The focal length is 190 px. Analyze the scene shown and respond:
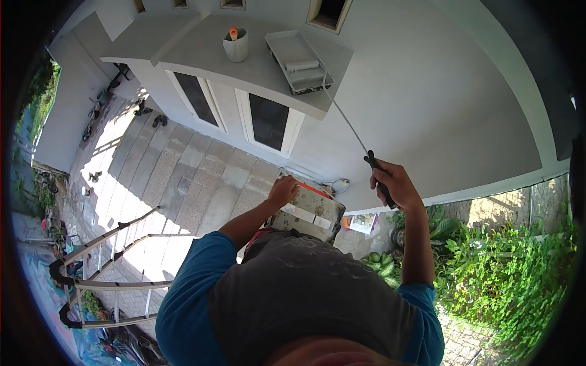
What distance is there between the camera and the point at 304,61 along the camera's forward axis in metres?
0.55

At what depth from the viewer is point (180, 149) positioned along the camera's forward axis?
2543mm

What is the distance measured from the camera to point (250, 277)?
0.23 meters

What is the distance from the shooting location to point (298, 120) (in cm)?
146.7

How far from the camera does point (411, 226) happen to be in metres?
0.35

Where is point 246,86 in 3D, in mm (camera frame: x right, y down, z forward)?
(-189, -346, 606)

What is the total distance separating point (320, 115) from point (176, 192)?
269.4 cm

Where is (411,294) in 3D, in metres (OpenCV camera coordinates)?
(0.236, 0.235, 0.287)

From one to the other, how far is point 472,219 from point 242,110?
3137 mm

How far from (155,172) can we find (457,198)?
3.56m

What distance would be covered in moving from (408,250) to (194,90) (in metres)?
1.99

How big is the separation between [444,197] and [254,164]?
232.4 centimetres

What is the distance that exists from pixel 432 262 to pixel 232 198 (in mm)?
2548

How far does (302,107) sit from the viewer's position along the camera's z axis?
605mm

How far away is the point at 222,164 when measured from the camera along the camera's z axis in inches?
102.29

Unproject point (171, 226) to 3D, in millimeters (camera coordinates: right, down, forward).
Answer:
(-1883, 669, 2267)

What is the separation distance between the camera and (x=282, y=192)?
0.68m

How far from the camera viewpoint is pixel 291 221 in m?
0.73
